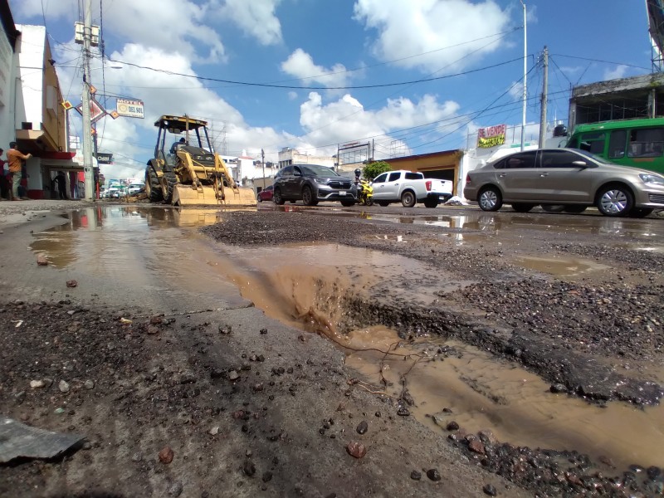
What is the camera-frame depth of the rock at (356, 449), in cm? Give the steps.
Opposite edges: (346, 450), (366, 450)
Actual size parallel to the image plane ≈ 6.8 cm
Size in pixels = 366 - 346 = 20 px
Focal length ≈ 390 px
Depth = focal length · actual size / size in pixels = 390 · 6.8 / 20 = 132.6 cm
